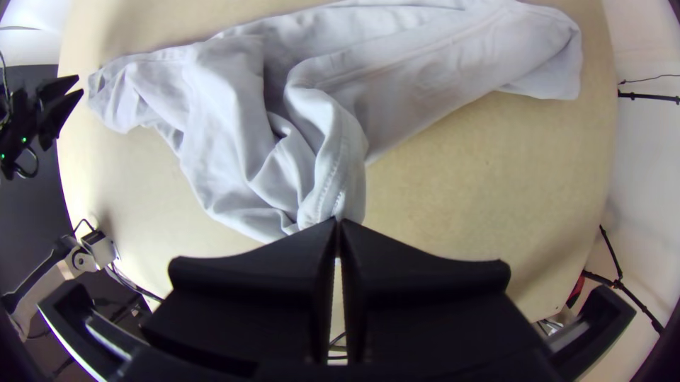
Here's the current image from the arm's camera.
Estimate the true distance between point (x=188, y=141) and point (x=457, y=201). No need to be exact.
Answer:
27 centimeters
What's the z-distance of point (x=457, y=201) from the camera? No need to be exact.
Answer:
23 centimeters
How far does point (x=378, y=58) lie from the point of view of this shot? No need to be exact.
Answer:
17 centimeters
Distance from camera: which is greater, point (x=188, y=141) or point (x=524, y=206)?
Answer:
Point (x=524, y=206)
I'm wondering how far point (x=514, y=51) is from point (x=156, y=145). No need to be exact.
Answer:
41 centimeters
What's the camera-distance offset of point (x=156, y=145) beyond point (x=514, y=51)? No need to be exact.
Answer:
10 centimeters
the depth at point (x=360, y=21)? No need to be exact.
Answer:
18 centimeters
